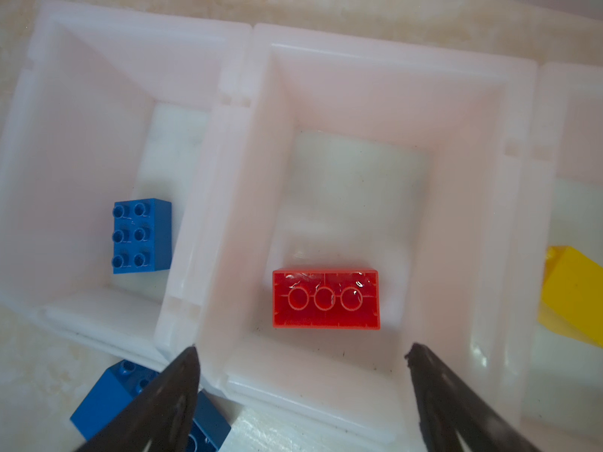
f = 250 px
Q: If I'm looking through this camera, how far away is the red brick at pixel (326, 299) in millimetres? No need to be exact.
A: 154 mm
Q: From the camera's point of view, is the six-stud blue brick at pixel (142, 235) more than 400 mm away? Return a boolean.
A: False
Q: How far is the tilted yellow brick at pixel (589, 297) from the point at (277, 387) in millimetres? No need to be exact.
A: 165 mm
